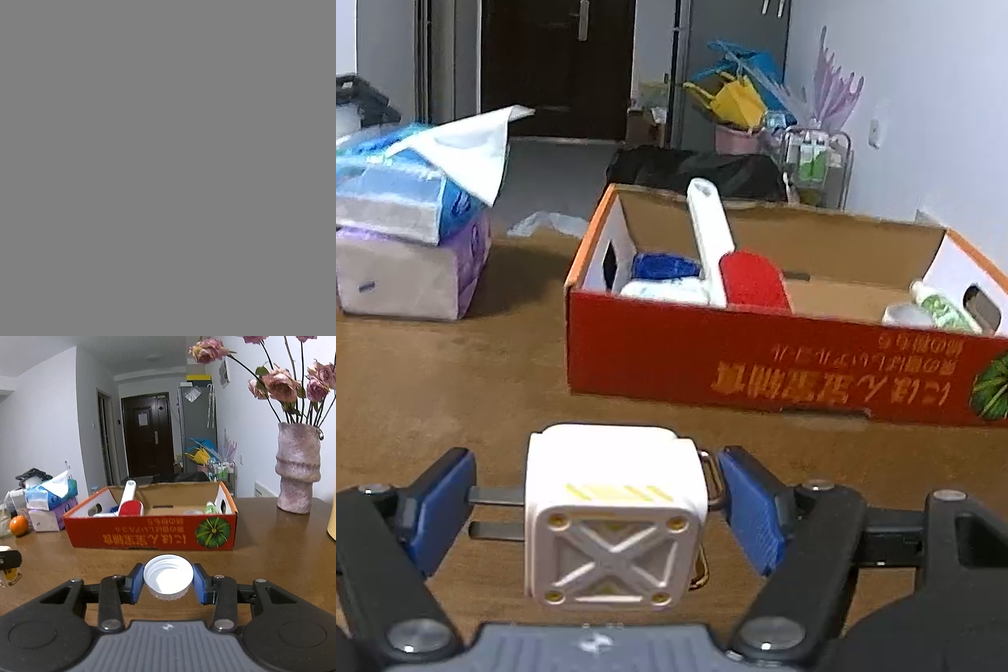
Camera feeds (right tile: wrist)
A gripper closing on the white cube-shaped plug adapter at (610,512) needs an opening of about 0.038 metres.
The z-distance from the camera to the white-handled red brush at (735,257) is 0.432 metres.
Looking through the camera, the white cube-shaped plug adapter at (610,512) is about 0.122 metres away.
